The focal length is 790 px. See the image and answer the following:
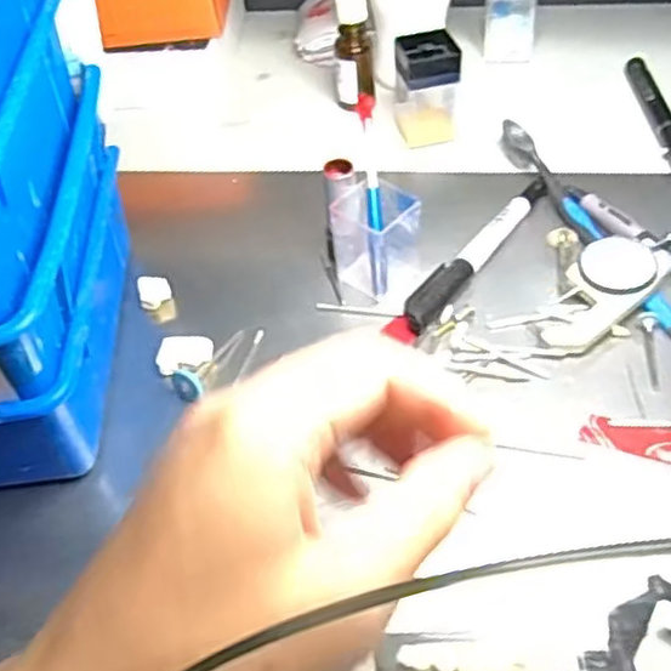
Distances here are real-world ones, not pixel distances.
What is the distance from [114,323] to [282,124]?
0.695 feet

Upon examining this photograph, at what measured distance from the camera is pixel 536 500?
0.324 meters

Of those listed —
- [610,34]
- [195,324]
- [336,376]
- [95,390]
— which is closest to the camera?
[336,376]

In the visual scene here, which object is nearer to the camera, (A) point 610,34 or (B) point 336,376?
(B) point 336,376

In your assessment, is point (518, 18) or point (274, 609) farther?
point (518, 18)

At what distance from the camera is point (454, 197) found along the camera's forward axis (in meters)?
0.636

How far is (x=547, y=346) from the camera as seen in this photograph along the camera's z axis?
14.69 inches

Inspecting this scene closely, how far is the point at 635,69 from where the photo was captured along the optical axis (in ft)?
1.707

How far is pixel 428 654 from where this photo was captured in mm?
264

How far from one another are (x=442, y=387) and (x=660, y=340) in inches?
7.77

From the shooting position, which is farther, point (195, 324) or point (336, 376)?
point (195, 324)

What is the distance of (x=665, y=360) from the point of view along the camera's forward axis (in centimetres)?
36.7

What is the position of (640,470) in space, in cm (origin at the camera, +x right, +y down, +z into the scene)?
(12.7, 5.6, 32.8)

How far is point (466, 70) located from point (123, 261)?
315 mm

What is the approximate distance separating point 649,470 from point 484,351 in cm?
9.1

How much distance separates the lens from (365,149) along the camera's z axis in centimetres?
52.3

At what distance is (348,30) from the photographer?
49.5 cm

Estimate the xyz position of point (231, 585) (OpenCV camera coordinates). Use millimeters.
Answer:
(-23, 56, 178)

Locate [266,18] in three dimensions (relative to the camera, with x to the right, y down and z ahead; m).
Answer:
(-0.055, -0.252, 0.625)

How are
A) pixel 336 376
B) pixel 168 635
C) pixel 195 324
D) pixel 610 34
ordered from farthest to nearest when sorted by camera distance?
pixel 610 34 > pixel 195 324 > pixel 336 376 > pixel 168 635

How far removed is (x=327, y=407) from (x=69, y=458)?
0.555 feet

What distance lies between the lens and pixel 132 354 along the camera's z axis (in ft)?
1.303
